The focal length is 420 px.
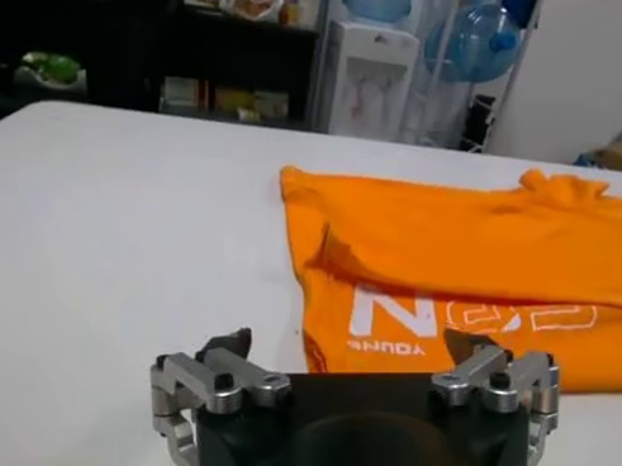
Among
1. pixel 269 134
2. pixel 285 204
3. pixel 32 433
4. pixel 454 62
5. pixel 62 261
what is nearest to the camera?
pixel 32 433

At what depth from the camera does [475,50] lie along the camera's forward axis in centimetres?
148.8

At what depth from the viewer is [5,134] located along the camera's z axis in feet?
1.473

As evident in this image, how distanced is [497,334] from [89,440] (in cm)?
24.8

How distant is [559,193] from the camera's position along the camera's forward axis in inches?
19.92

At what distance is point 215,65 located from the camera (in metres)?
1.758

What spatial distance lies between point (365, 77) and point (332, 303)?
1.442m

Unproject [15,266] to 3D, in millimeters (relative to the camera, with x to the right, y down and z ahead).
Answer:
(-195, 22, 281)

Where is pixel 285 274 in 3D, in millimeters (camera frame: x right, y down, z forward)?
(-19, 31, 314)

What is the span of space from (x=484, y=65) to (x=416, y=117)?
0.554 meters

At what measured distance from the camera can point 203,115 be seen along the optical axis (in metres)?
1.701

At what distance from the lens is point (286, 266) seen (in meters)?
0.322

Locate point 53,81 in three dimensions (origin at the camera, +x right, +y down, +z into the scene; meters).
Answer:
(-0.939, -0.552, 1.547)

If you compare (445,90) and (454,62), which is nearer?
(454,62)

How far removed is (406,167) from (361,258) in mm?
252

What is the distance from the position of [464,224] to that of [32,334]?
36.6cm

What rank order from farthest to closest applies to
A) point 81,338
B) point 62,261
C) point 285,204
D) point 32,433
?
point 285,204
point 62,261
point 81,338
point 32,433

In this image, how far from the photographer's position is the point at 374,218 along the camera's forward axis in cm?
39.7

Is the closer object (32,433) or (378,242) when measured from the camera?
(32,433)

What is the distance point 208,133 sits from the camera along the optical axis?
1.775 feet

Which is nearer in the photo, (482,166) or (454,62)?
(482,166)

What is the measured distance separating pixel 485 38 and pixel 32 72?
5.406 feet

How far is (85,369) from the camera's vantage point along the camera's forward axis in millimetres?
221
